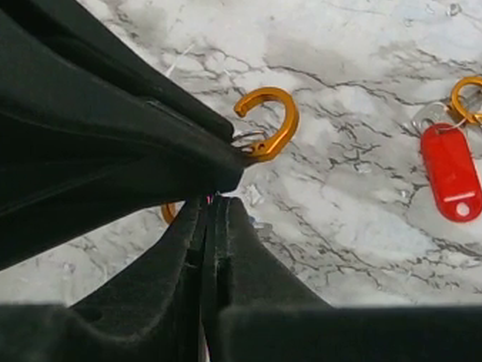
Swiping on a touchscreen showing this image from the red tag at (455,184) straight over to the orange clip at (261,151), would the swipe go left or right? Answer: left
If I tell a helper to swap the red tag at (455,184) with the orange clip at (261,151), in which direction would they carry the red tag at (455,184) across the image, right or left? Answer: left
